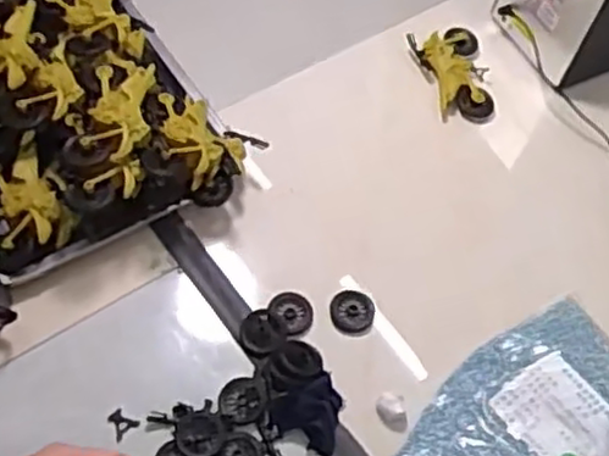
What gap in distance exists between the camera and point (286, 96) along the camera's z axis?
803 mm

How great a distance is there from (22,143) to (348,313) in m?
0.305

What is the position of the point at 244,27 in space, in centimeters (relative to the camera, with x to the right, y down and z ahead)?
(-6.7, -22.4, 91.4)

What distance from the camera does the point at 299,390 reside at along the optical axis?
63.8 centimetres

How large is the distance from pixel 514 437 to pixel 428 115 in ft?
1.118

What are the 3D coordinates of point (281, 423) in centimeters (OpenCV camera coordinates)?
(-1.8, 15.0, 63.3)

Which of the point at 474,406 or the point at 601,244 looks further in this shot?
the point at 601,244

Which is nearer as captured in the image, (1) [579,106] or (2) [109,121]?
(2) [109,121]

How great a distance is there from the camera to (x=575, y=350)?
2.165ft

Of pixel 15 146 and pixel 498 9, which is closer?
pixel 15 146

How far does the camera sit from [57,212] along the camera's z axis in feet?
2.169

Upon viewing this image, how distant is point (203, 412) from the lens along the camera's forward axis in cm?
63.1

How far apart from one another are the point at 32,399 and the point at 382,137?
0.405 metres

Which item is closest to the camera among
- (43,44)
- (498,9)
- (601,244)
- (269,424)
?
(269,424)

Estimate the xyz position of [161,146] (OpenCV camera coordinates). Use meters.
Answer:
(-0.116, -0.066, 0.664)

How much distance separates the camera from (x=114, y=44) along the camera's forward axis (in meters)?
0.730

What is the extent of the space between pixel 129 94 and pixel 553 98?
434 mm

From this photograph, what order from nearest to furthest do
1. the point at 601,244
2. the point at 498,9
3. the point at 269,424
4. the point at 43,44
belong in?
1. the point at 269,424
2. the point at 43,44
3. the point at 601,244
4. the point at 498,9

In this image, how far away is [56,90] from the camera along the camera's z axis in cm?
68.0

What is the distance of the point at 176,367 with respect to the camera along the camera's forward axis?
64.6 centimetres

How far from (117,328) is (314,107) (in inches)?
11.60

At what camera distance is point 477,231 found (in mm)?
792

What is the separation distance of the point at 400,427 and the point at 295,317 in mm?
122
